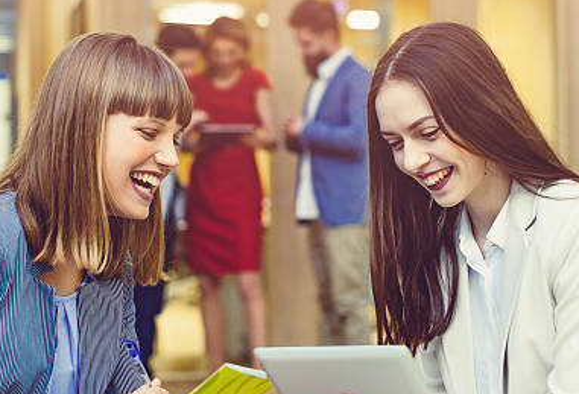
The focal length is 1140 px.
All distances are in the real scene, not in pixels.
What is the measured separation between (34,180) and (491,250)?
847 mm

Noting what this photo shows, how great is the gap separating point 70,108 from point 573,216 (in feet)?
2.87

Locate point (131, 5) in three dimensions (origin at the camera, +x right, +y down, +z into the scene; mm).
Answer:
(-862, -1044, 6191)

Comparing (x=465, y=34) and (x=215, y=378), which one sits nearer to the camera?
(x=215, y=378)

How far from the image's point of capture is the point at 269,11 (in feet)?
20.7

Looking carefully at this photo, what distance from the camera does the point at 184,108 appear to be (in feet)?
6.69

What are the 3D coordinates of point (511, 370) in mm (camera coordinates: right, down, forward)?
(387, 302, 1983)

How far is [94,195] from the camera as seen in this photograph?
6.26 ft

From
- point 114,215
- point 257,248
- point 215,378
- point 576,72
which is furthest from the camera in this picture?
point 576,72

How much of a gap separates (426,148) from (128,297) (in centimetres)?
66

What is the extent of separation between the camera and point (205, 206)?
5.45 m

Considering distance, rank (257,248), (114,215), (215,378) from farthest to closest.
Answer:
(257,248), (114,215), (215,378)

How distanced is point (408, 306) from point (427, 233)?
151mm

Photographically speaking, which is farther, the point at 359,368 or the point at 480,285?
the point at 480,285

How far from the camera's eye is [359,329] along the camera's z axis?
5366mm

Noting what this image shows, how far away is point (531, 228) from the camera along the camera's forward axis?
80.0 inches

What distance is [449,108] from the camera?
2.02 meters

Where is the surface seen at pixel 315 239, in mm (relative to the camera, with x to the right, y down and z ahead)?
(125, 207, 5517)

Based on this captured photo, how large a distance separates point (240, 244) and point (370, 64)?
1561mm

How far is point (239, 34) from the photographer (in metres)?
5.50

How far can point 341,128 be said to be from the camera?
17.0 feet

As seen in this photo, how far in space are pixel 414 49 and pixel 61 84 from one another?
2.08 feet

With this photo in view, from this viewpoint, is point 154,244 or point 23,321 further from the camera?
point 154,244
